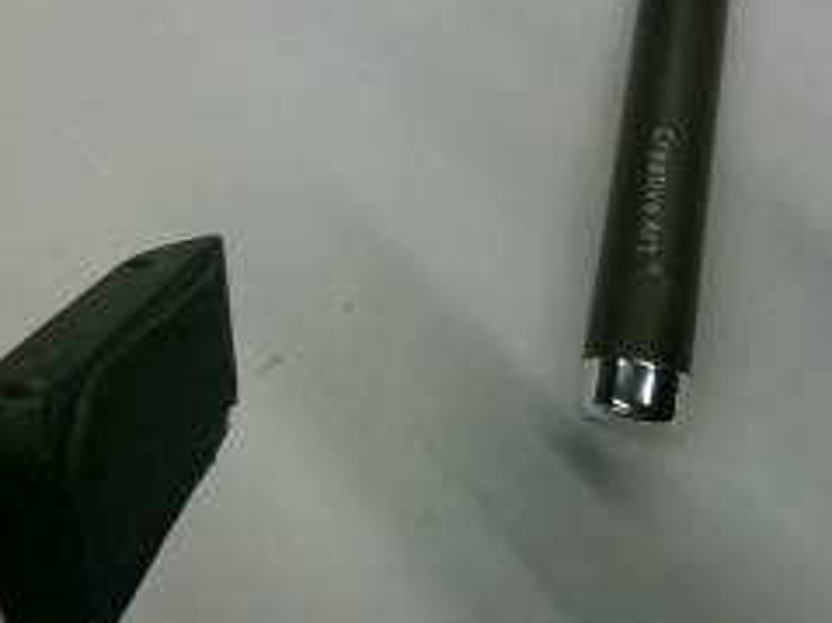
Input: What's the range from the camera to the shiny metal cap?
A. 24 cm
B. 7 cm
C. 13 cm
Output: C. 13 cm
